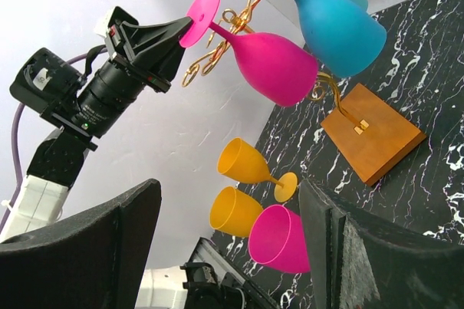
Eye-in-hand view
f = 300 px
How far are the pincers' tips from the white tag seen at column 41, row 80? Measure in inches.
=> 13.2 in
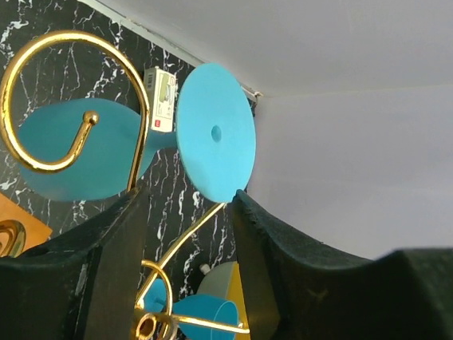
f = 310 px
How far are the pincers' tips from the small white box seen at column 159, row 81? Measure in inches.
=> 17.3 in
